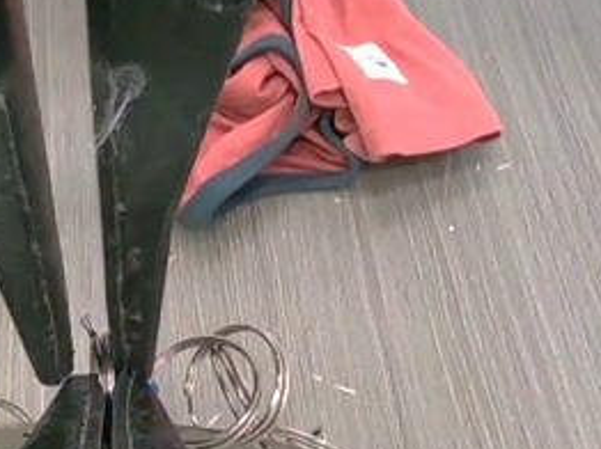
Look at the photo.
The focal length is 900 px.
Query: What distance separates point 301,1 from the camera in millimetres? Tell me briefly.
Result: Somewhere near 577mm.
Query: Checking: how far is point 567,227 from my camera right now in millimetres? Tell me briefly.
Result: Maybe 616mm.
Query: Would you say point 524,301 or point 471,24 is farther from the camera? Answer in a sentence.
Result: Point 471,24 is further.
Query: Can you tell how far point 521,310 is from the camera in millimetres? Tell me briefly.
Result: Close to 572mm.
